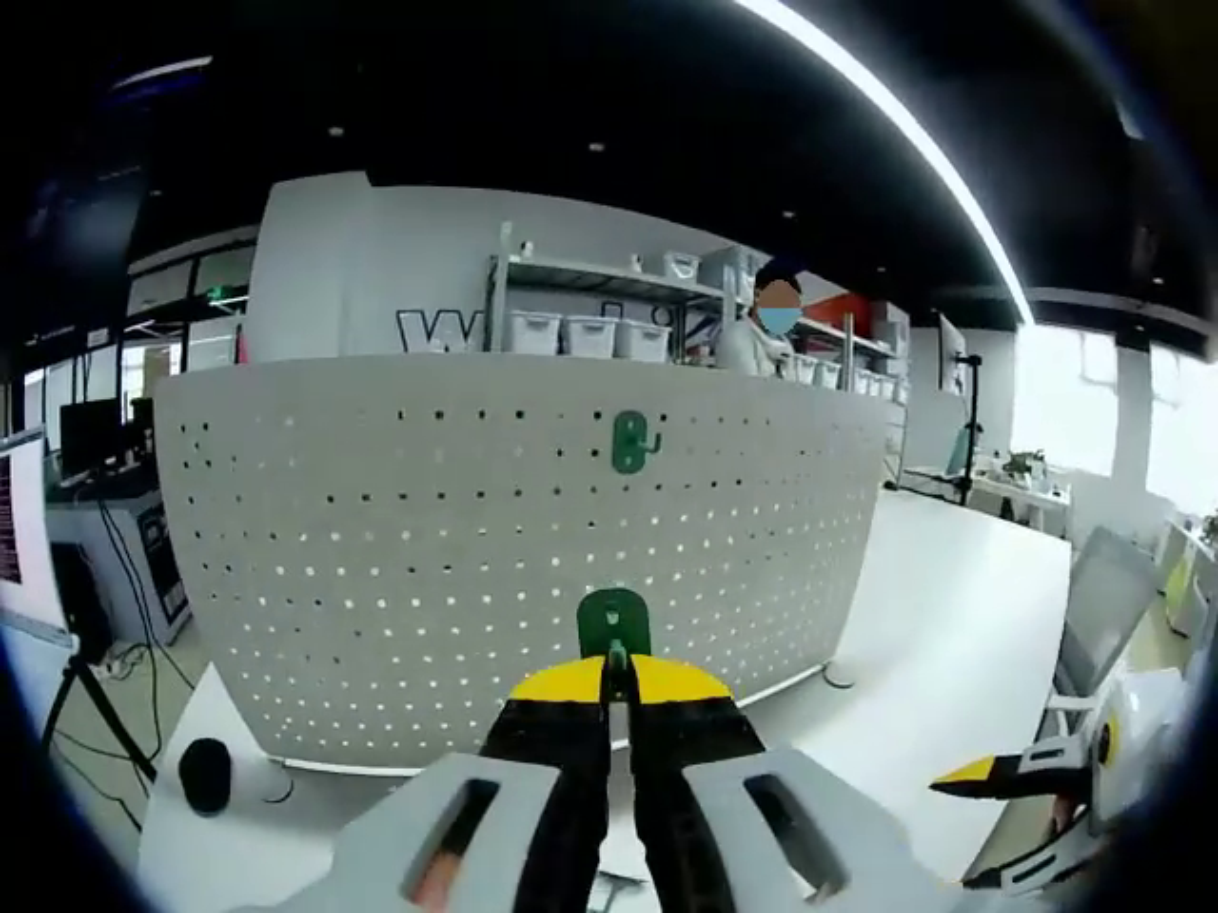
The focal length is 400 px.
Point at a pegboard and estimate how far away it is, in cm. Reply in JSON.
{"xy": [381, 552], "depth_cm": 23.2}
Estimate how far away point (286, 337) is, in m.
1.835
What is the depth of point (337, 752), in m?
0.237
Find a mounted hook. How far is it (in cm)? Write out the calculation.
Location: (630, 444)
Edges: (636, 411), (636, 472)
Apparent span = 472 - 411 = 61 px
Physical span ≈ 4.3 cm
Depth = focal length · physical span / apparent span = 400 · 4.3 / 61 = 28.2 cm
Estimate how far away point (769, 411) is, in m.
0.325
